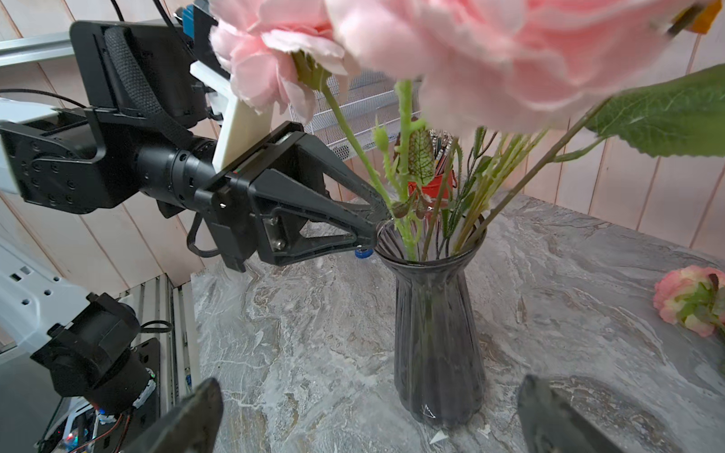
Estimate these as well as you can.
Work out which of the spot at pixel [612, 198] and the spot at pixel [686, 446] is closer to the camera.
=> The spot at pixel [686, 446].
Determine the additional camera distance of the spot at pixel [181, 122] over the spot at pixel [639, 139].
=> 0.079 metres.
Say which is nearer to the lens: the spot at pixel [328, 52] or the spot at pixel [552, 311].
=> The spot at pixel [328, 52].
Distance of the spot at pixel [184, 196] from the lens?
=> 0.213 metres.
